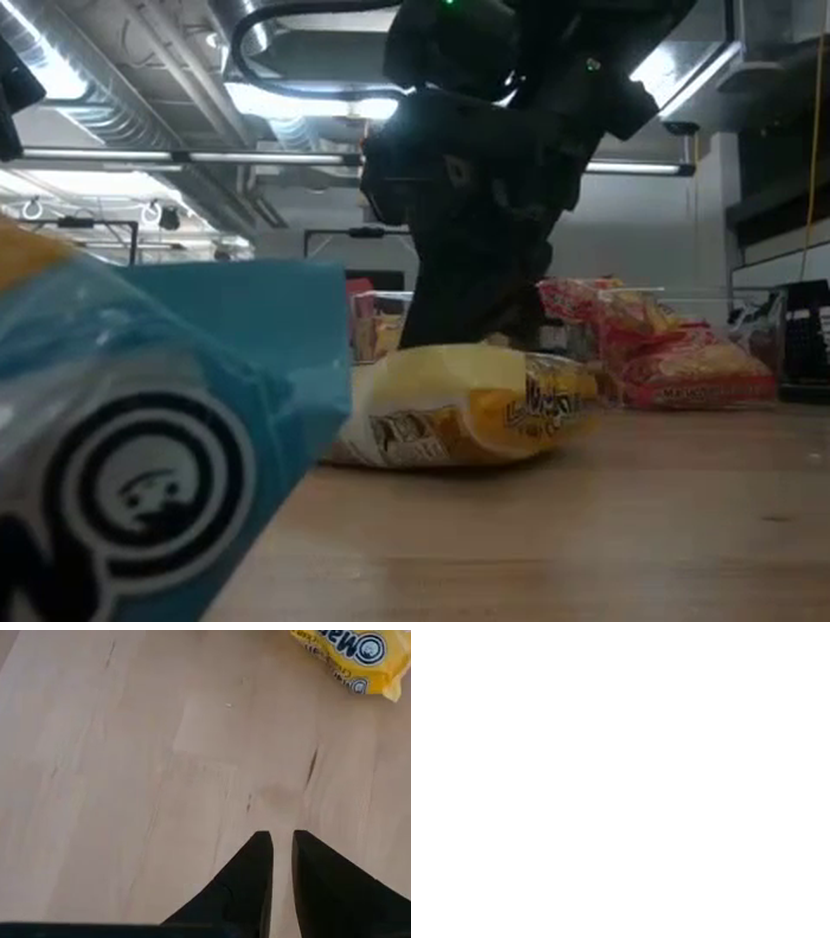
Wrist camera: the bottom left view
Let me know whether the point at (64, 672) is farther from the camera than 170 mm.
Yes.
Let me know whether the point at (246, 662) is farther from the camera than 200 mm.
Yes.
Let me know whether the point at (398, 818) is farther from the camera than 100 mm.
Yes.
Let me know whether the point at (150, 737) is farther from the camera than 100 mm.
Yes.
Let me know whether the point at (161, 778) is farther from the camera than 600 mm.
No.
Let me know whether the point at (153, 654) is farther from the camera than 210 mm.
Yes.
